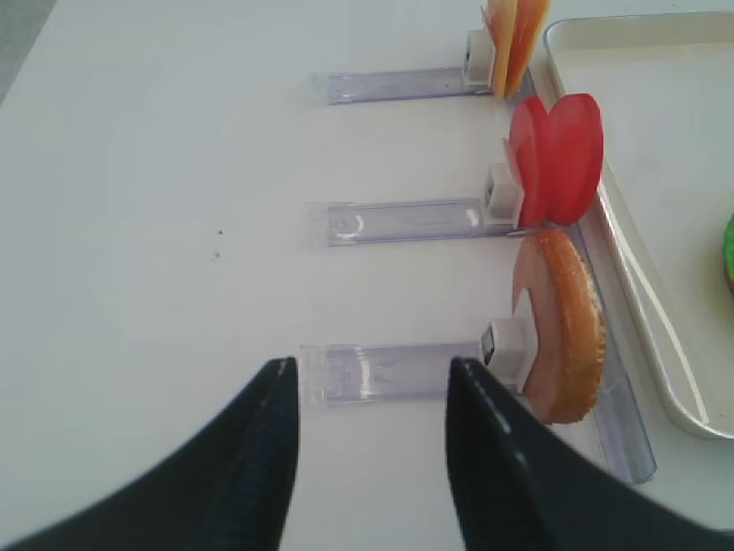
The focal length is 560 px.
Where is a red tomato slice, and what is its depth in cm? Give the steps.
Location: (577, 134)
Edges: (574, 222), (577, 95)
Span in pixels = √((577 − 574)² + (222 − 95)²) = 127 px
Physical span ≈ 7.8 cm
Distance = focal length × physical span / span in pixels = 560 × 7.8 / 127 = 34.4 cm
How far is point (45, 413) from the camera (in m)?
0.33
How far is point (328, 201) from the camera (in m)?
0.41
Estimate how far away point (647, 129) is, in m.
0.43
